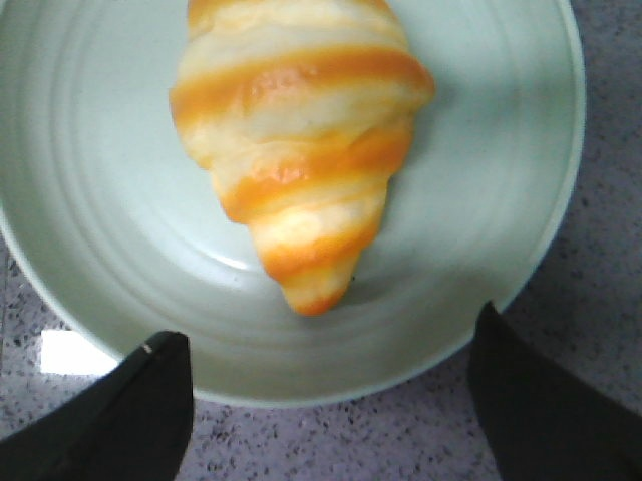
Question: Give me the direct distance from point 576,464 to point 469,141. In mm, please. Format: JSON
Answer: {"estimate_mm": 121}

Question: If I drew a straight line from point 45,70 to point 78,158, how long would it be? In mm, please. Format: JSON
Answer: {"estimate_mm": 32}

Question: How much extra depth does point 571,111 have over point 576,464? In mm, please. Format: JSON
Answer: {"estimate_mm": 81}

Question: What's the camera's distance to point 45,70? In mm, please. Format: JSON
Answer: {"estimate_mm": 172}

